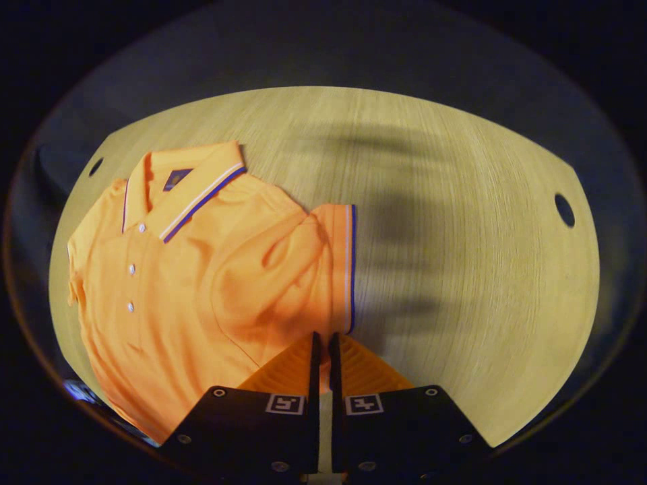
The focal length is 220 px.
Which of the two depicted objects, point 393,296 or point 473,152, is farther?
point 473,152

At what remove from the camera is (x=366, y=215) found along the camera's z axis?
16.5cm

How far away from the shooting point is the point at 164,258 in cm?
15.5

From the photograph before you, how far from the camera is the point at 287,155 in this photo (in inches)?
7.22

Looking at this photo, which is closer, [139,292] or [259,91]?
[139,292]

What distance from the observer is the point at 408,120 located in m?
0.199

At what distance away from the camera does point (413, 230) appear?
0.159 meters

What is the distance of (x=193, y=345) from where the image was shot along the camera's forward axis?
12.9 centimetres

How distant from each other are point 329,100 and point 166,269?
0.896ft

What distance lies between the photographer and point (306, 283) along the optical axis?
14.5cm

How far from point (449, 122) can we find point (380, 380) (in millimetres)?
309

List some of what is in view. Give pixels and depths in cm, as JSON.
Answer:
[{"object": "wooden table", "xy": [461, 255], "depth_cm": 15.2}, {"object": "shirt", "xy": [185, 283], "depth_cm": 14.8}]

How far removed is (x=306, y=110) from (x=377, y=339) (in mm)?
267

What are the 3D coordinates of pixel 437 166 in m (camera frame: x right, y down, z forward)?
(0.111, -0.086, 0.179)

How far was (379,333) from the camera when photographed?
5.46 inches

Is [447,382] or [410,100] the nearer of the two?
[447,382]

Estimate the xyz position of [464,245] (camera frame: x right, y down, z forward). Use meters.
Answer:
(0.119, 0.002, 0.155)

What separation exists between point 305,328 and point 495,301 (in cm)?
16.5
